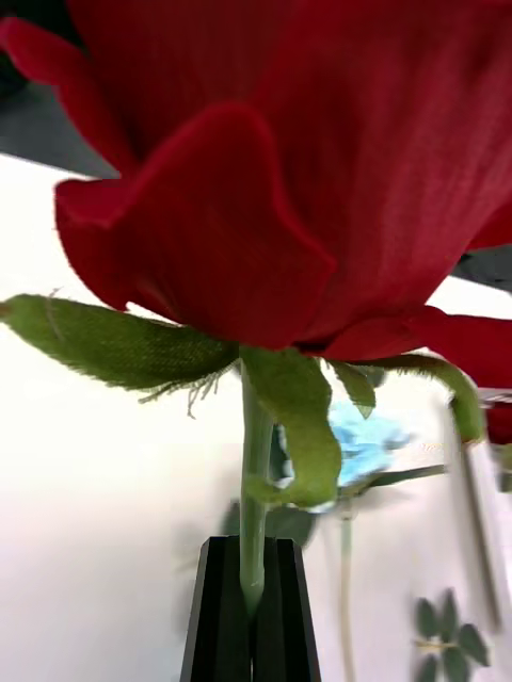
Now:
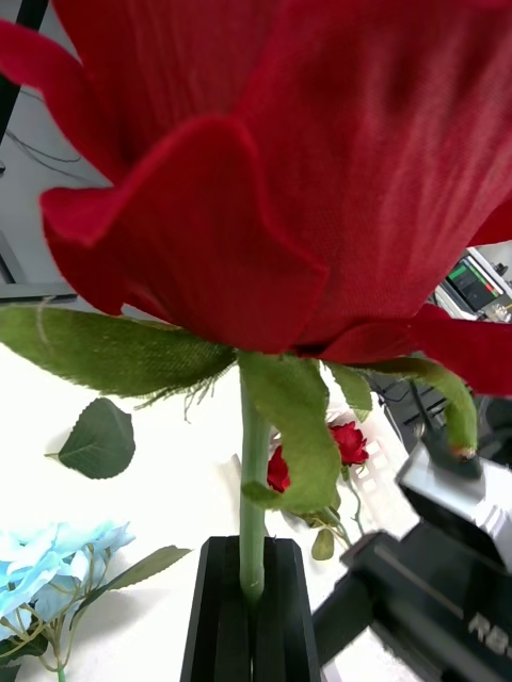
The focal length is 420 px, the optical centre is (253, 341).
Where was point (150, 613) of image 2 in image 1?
[388, 506]
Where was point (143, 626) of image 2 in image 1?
[383, 513]
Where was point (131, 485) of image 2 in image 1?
[383, 400]
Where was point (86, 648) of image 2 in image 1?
[351, 513]
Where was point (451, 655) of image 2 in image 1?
out of view
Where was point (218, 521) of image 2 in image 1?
[435, 454]
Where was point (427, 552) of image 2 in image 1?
out of view
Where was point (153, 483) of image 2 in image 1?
[396, 404]
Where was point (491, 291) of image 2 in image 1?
out of view
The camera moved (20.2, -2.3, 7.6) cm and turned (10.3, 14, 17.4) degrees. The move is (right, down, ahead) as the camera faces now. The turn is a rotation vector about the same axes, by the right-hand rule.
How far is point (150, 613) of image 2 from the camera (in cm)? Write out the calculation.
In image 1: (388, 506)
Lens distortion: small
With the camera's turn undone = (388, 506) rotated by (-10.3, -14, -17.4) degrees = (343, 551)
Shift in x = 343 - 150 = 193 px
Pixels from centre = 343 - 253 = 90 px
Depth = (focal length × move right - pixels from centre × move ahead) / shift = (420 × 20.2 - 90 × 7.6) / 193 = (8484 - 684) / 193 = 7800 / 193 = 40.4 cm
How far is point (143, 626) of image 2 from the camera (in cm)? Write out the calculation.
In image 1: (383, 513)
Lens distortion: too large to triangulate
Estimated depth ≈ 38.8 cm
